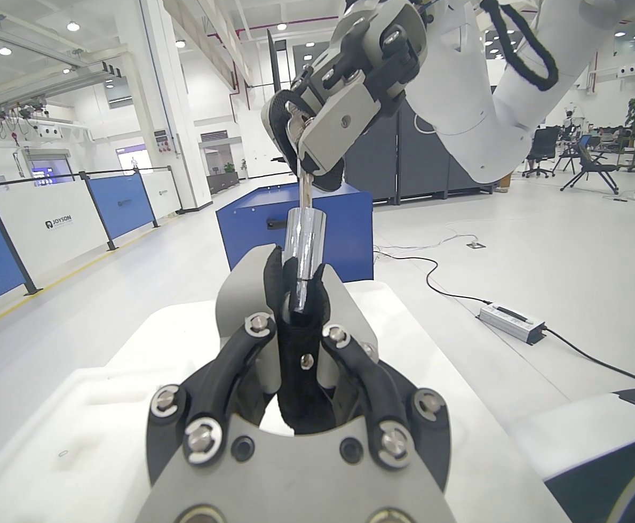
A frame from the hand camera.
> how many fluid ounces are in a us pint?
16 fluid ounces
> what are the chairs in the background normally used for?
they're for people to sit on.
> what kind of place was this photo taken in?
it's a big, bright indoor space with white walls and a pale floor, like a robotics lab or workshop.
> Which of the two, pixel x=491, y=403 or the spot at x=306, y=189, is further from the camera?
pixel x=491, y=403
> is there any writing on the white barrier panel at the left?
yes, it has a small dark logo with the word joyson.
